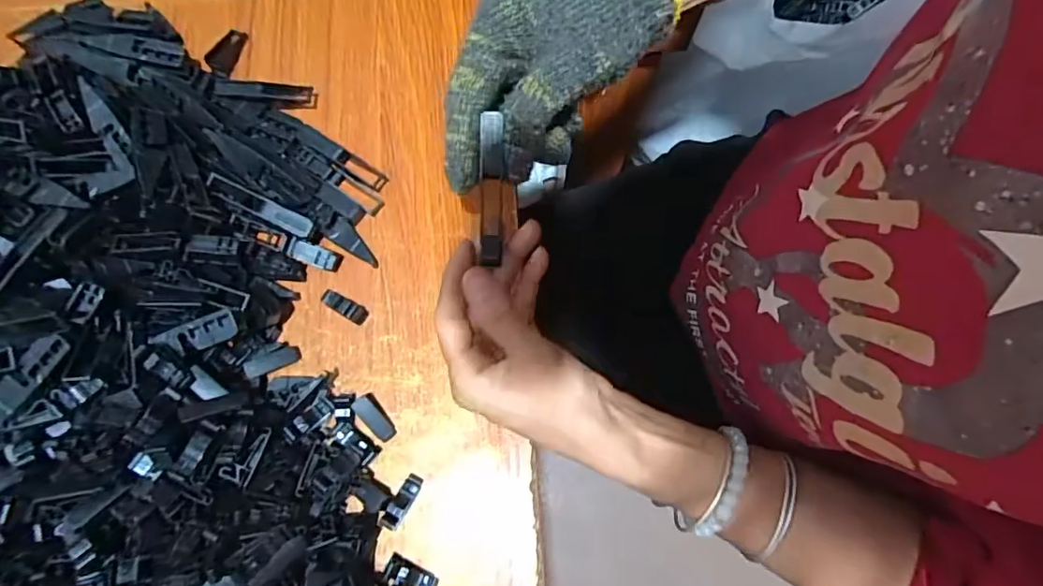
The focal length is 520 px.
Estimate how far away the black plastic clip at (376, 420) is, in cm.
30.7
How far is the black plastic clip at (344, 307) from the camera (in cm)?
32.5
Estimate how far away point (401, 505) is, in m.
0.29
